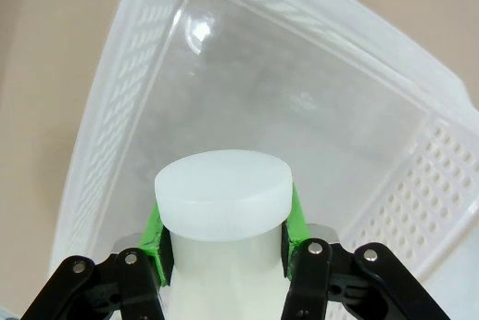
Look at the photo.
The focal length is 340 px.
the white cap at <218, 196> span across ... 4.9 cm
